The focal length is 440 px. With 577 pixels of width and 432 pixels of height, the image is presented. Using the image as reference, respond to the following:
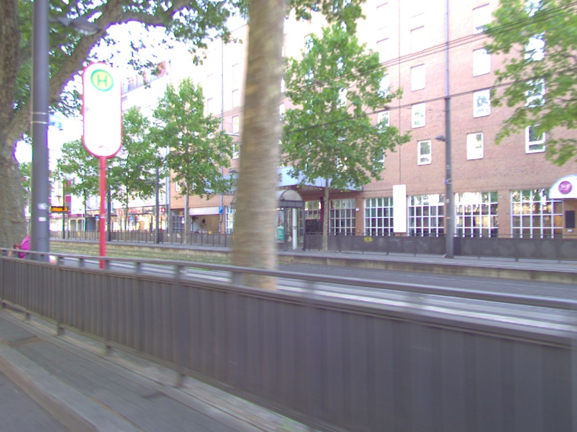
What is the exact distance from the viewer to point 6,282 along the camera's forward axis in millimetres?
7413

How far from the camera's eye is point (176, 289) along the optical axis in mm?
9347

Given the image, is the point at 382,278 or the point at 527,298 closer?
the point at 527,298

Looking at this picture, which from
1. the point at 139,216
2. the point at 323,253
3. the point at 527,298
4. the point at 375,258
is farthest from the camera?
the point at 139,216

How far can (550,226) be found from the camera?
95.5 feet

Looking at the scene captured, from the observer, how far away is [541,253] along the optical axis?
48.2 ft

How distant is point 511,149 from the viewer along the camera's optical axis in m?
27.2

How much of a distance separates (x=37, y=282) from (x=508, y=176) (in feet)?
90.2

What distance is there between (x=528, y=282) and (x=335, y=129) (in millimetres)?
11873

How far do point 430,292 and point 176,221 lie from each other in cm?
5211

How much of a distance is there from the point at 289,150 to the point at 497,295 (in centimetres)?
1218

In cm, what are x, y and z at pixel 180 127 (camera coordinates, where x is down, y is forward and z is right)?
(-589, 3116, -724)

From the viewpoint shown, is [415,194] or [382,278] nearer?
[382,278]

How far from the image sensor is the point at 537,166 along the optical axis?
26007 mm

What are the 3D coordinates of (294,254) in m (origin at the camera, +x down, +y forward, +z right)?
(1.84, 22.22, 0.36)

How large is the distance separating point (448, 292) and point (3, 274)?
8.89 meters

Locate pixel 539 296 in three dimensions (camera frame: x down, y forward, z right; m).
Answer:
(1.73, 9.28, 5.51)

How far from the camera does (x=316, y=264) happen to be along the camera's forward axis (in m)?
18.2

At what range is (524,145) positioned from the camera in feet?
87.2

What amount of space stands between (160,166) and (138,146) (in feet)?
28.7

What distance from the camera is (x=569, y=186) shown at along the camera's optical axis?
22237mm

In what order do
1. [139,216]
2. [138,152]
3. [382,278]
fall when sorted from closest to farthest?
[382,278]
[138,152]
[139,216]

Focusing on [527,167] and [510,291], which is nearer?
[510,291]
